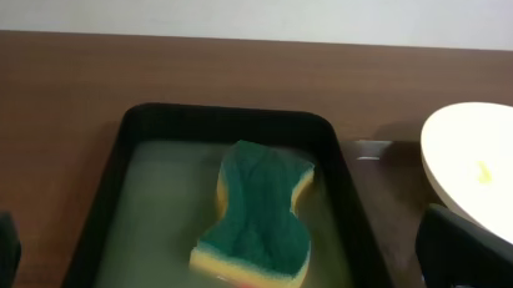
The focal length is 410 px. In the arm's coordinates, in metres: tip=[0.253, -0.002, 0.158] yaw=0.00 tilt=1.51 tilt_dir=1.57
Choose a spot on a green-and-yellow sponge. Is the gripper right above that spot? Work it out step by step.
Green-and-yellow sponge: pixel (251, 249)
Spot straight below the gripper: below the image
Error right in the image ≈ 0.030 m
Error up in the image ≈ 0.109 m
Image right, in the arm's axes = (cos(yaw), sin(yaw)) = (cos(0.00), sin(0.00)) = (1.000, 0.000)
Image up, in the arm's axes = (-sin(yaw), cos(yaw)) = (0.000, 1.000)
Move = error right × image right + error up × image up = 0.030 × (1.000, 0.000) + 0.109 × (0.000, 1.000) = (0.030, 0.109) m
Goal = tip + move = (0.253, -0.002) + (0.030, 0.109) = (0.283, 0.107) m
Length of the move = √(0.030² + 0.109²) = 0.113 m
Lined up (within 0.02 m)? 0.113 ≥ 0.02, so no
